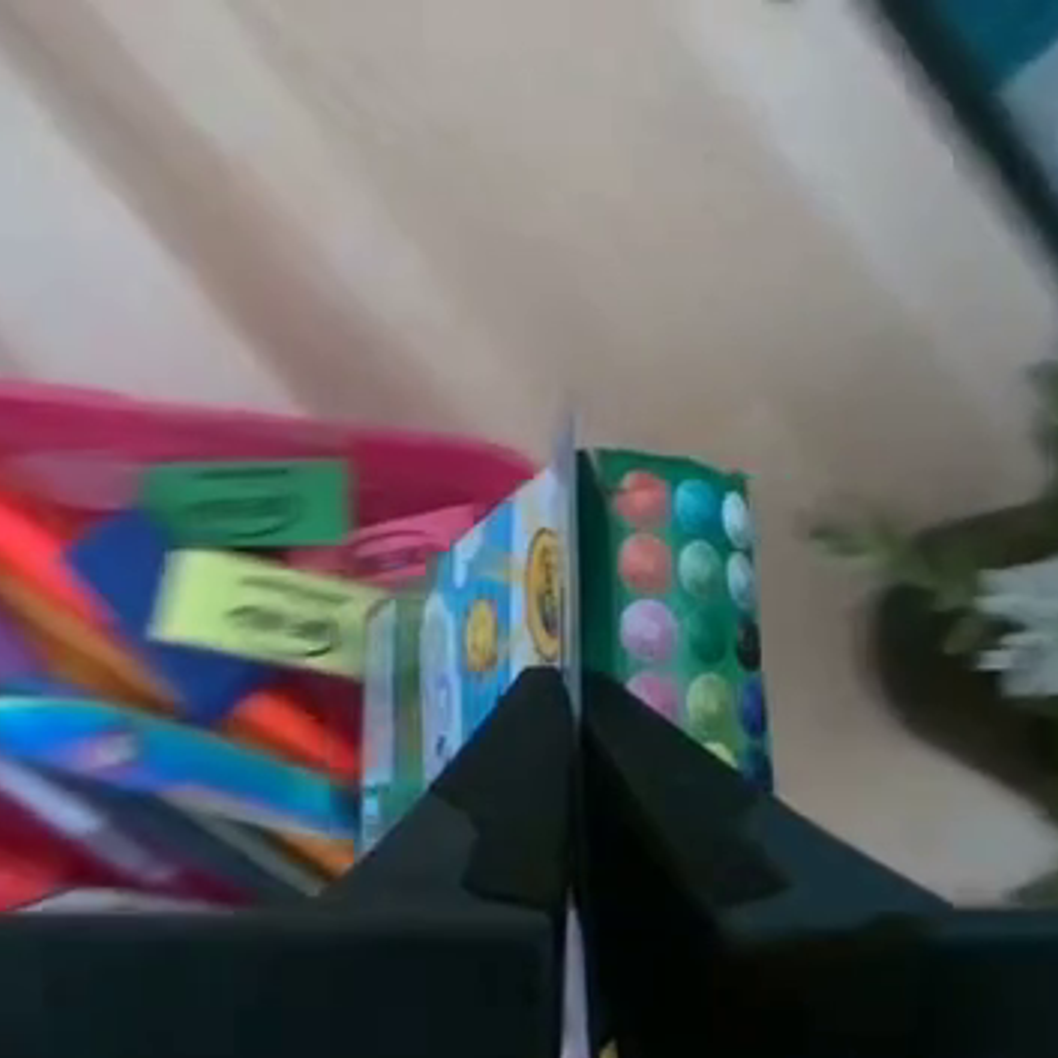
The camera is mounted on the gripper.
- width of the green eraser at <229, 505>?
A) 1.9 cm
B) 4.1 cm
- A
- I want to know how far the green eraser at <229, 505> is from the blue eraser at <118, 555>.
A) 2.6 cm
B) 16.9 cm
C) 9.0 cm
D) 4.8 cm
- A
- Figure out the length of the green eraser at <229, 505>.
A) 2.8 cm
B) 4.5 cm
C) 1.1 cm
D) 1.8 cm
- B
